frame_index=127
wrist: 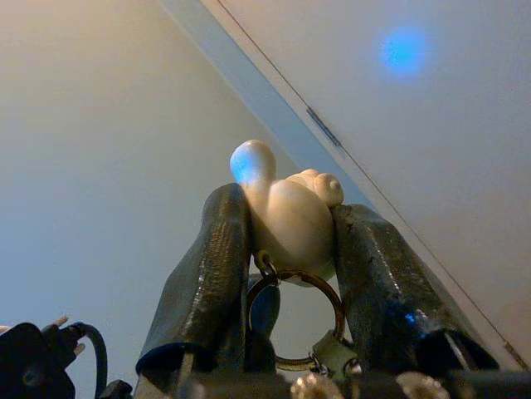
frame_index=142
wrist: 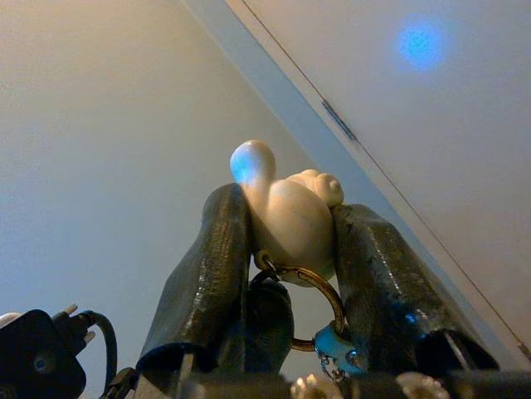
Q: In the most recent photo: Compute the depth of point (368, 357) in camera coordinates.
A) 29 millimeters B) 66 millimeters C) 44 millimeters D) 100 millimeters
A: B
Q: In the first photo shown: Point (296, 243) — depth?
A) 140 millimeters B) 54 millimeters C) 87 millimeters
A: C
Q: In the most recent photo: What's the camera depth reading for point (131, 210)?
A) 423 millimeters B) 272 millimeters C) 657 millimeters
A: C
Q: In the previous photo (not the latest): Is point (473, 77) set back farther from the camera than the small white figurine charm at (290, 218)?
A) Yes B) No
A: A
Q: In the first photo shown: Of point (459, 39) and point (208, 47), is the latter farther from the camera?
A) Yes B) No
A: A
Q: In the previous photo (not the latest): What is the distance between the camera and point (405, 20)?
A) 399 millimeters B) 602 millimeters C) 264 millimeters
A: B
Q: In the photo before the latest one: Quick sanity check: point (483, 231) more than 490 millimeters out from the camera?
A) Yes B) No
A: A
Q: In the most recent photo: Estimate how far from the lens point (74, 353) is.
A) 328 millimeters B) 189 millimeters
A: B
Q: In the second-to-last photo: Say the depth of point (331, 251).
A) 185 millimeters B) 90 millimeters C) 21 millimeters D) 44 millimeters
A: B
